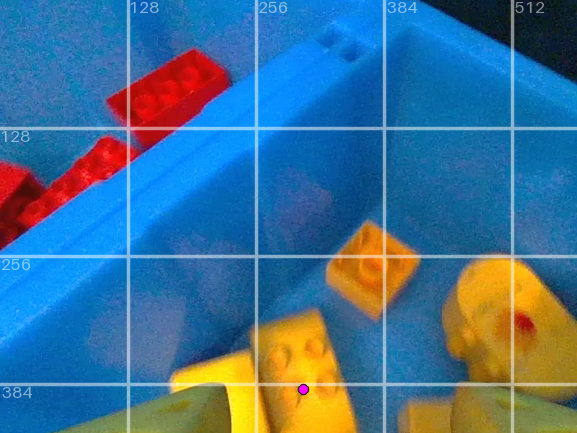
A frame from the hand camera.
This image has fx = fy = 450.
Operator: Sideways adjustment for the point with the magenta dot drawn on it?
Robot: left 1.4cm
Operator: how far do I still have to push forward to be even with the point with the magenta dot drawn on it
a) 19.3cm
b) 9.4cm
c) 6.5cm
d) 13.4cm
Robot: c
